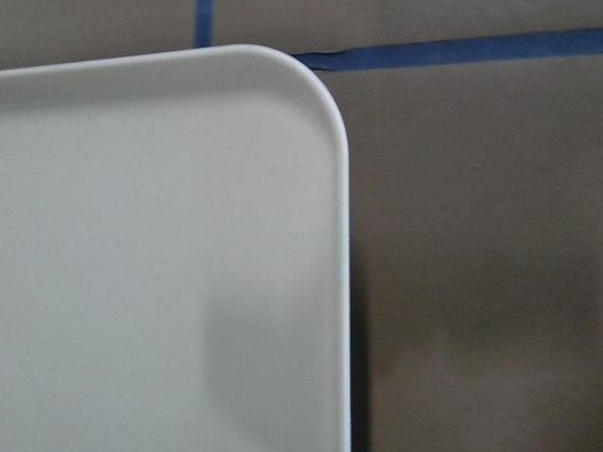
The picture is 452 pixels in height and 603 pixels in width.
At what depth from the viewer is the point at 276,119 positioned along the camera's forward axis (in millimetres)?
198

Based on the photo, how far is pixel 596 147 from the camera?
0.626 ft

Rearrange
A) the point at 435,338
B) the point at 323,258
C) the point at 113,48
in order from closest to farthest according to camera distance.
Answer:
1. the point at 323,258
2. the point at 435,338
3. the point at 113,48

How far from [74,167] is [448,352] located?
0.17 meters

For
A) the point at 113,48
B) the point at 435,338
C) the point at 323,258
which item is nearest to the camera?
the point at 323,258

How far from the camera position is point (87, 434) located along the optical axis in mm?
211

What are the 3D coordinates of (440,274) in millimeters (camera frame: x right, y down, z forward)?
(57, 20, 211)

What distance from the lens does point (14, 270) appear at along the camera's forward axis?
0.722 ft

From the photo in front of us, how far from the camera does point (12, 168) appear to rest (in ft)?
0.72

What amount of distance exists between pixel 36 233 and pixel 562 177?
0.21 m

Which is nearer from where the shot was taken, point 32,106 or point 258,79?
point 258,79

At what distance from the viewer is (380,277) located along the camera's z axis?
0.22 metres

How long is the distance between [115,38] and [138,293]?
0.15 meters

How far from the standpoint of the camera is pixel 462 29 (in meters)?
0.21

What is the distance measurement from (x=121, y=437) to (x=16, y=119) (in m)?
0.14

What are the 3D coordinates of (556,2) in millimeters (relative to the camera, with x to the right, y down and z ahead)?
(99, -87, 197)

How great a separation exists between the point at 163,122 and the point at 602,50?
17.0 centimetres

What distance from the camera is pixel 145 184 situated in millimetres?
203

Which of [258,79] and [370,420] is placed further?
[370,420]

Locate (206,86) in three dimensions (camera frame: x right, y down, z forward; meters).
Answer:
(-0.037, -0.054, 0.196)

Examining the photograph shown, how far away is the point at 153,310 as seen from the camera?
0.20 meters

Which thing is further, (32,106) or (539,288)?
(32,106)

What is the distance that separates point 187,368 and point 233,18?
0.540 ft
